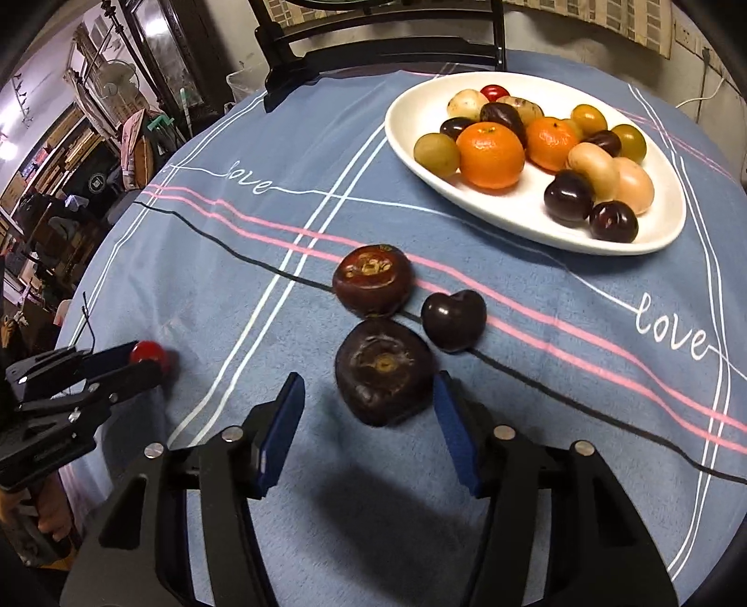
Prompt: Moving rightward in the image from the red tomato near x=146, y=350, is the gripper heading away from or toward the dark purple fruit near x=385, y=367?
Response: toward

Prompt: If an outpainting tool extended the scene outward past the dark purple fruit near x=385, y=367, away from the red tomato near x=146, y=350, which border would grow, right or left?
Response: right

